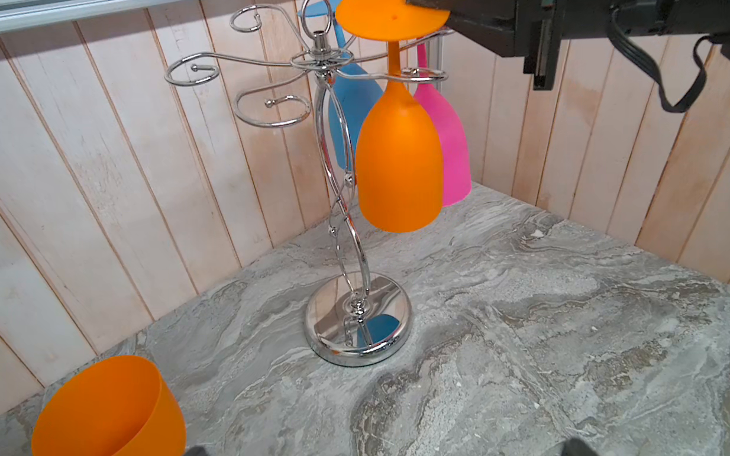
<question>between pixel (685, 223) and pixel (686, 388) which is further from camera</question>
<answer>pixel (685, 223)</answer>
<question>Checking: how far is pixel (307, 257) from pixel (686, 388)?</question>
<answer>52.9 centimeters</answer>
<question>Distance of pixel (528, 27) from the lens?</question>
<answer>23.8 centimeters</answer>
